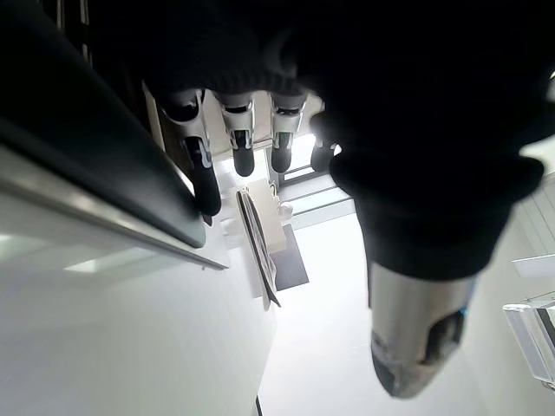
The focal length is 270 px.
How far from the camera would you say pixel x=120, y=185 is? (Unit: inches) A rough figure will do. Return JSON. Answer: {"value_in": 3}
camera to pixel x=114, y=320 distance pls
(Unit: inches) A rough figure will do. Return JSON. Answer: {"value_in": 3}
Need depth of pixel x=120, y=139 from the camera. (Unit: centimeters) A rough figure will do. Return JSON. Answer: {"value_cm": 8}
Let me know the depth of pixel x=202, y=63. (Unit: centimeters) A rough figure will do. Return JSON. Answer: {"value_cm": 7}
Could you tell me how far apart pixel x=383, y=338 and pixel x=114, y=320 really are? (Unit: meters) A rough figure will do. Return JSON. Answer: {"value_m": 0.08}
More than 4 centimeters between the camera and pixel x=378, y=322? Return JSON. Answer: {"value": true}
